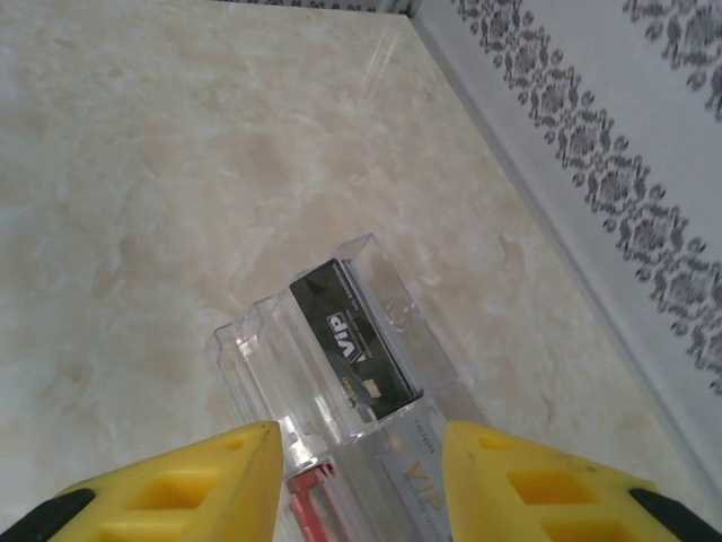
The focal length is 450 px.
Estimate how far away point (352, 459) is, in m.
0.25
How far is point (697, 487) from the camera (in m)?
0.39
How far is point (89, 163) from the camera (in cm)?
33.5
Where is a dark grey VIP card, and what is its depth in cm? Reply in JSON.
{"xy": [344, 328], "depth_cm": 25.4}
